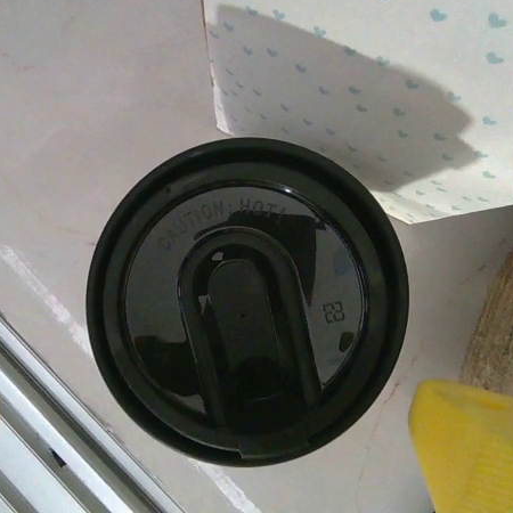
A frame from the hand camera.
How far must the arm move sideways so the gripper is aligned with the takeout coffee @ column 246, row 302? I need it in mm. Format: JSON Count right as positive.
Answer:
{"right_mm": 11}
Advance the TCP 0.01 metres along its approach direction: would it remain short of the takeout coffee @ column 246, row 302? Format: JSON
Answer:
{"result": true}
